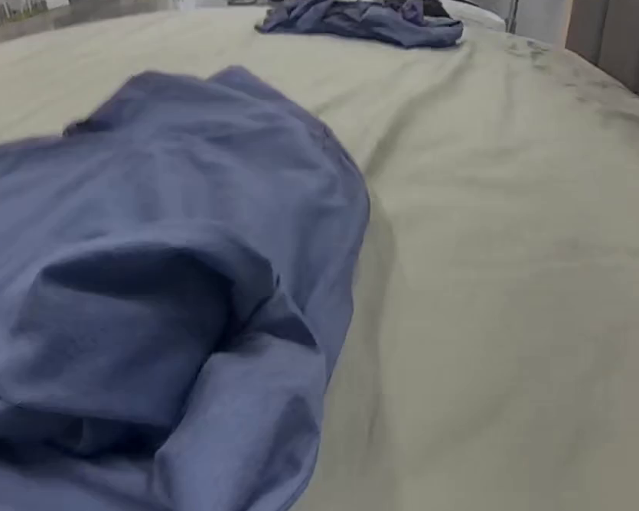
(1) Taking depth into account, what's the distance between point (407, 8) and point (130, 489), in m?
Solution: 0.872
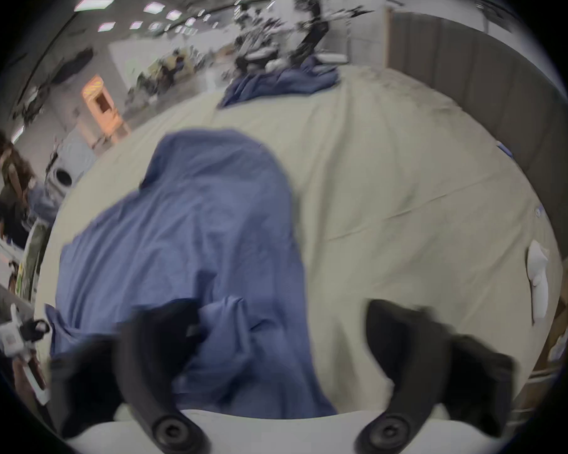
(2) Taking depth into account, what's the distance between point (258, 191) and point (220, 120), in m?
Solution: 0.280
